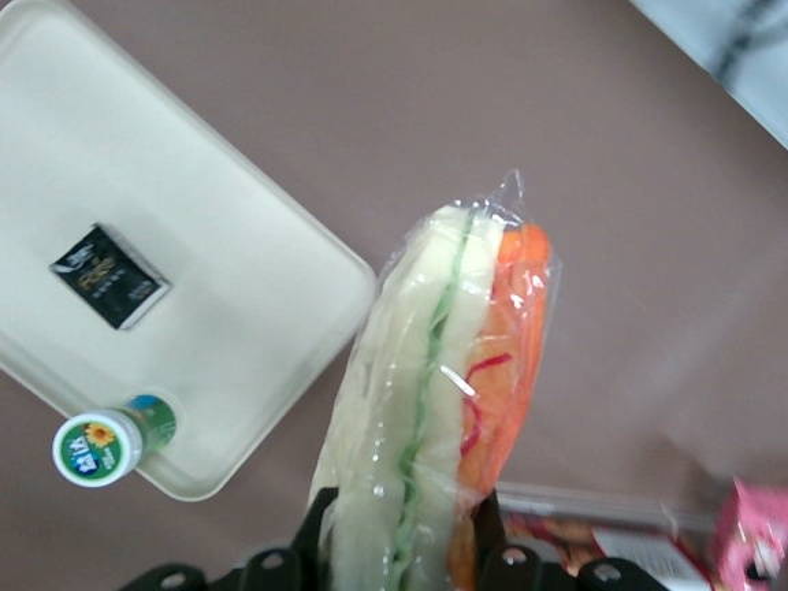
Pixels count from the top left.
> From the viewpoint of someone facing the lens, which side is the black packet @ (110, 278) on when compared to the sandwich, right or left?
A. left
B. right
B.
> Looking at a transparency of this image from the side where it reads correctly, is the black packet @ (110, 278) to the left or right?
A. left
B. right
A.
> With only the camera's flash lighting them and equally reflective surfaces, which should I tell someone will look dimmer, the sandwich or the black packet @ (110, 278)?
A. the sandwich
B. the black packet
B.
